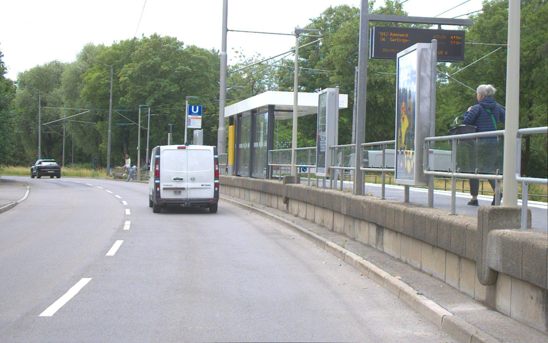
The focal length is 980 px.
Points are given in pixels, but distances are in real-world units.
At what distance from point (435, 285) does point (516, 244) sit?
2.94m

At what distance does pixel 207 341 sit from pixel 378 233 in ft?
24.5

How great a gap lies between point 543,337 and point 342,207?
427 inches

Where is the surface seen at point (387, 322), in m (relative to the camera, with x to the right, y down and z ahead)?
(1.10, 1.47, 9.35)

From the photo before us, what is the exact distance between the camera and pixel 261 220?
2550 cm

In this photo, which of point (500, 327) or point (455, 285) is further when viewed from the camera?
point (455, 285)

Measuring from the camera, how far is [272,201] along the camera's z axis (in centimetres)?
3028

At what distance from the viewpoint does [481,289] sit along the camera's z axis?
381 inches

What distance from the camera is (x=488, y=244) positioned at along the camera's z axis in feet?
29.8

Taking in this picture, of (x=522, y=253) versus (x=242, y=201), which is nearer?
(x=522, y=253)

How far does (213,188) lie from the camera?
27.0 metres

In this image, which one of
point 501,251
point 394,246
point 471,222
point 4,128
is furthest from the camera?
point 4,128

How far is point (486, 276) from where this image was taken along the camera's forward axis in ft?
29.8

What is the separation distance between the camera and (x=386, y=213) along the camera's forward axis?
47.0 ft

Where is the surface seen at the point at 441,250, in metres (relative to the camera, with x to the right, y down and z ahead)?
(1.90, 0.92, 10.96)

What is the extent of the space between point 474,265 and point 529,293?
1.64 metres

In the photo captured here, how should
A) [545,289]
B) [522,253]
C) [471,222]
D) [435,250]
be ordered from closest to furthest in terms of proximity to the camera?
[545,289] → [522,253] → [471,222] → [435,250]

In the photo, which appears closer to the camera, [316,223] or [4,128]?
[316,223]

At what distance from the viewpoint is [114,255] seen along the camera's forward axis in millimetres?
15661

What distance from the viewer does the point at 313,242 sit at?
18833mm

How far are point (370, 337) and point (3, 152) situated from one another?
49.7 m

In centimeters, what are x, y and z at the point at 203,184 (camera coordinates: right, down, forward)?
(-189, 44, 2692)

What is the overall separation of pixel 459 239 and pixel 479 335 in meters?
2.30
